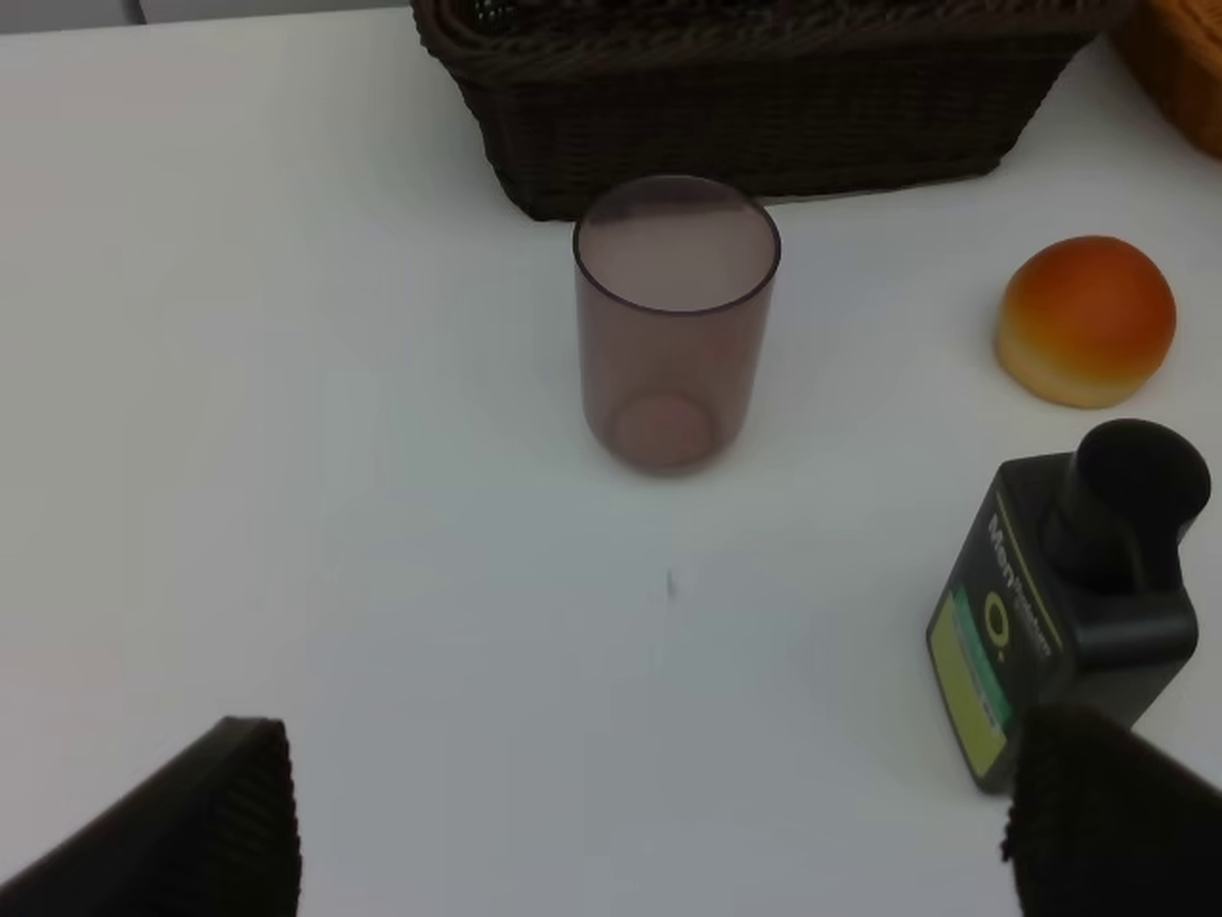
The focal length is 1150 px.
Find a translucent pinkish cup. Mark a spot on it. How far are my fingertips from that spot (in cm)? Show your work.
Where the fingertips would meet: pixel (653, 746), depth: about 12.4 cm
Translucent pinkish cup: pixel (678, 316), depth: about 35.3 cm
Ahead = object depth - fingertip depth = 35.3 - 12.4 = 22.9 cm
Right of the fingertips: about 1.4 cm
Down from the fingertips: about -7.5 cm
Total distance = sqrt(ahead^2 + right^2 + down^2) = sqrt(22.9^2 + 1.4^2 + (-7.5)^2) = 24.1 cm
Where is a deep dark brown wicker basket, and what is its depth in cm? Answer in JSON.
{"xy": [764, 115], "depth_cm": 47.9}
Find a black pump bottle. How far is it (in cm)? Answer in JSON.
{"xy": [1070, 612], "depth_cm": 28.2}
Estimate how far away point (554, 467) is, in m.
0.434
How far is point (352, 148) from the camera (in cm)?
55.0
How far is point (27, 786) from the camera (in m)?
0.355
